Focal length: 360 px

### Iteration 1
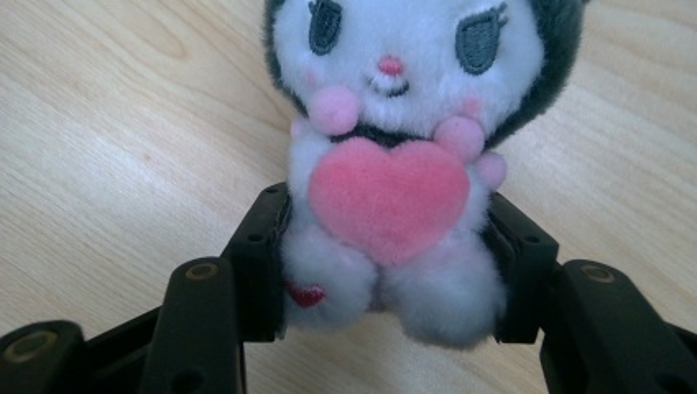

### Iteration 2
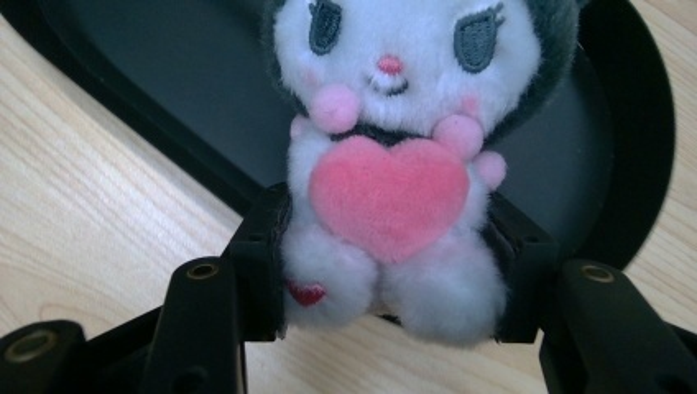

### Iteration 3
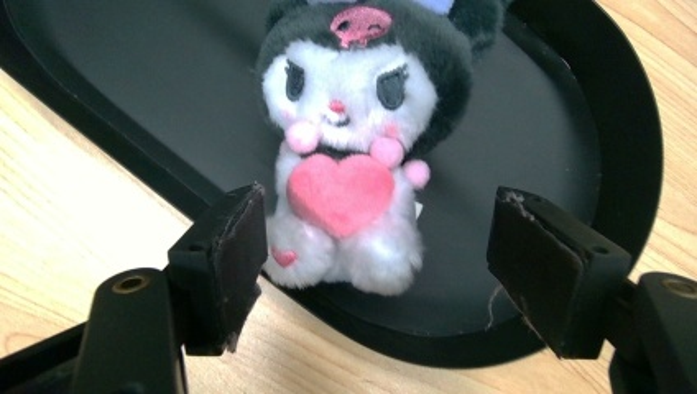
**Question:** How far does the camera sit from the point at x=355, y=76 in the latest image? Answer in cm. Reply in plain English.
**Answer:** 10.6 cm, roughly.

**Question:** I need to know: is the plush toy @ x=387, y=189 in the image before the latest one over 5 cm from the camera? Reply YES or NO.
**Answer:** YES

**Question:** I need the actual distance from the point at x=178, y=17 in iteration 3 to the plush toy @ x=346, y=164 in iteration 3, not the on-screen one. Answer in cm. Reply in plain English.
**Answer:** About 11.3 cm apart.

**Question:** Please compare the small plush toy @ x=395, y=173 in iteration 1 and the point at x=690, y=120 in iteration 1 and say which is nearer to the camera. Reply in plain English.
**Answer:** The small plush toy @ x=395, y=173 in iteration 1, it seems.

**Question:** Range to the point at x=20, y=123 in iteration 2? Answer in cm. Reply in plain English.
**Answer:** About 15.9 cm.

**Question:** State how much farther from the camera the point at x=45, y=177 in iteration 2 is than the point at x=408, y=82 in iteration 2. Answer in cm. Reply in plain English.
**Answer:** 9.6 cm more distance.

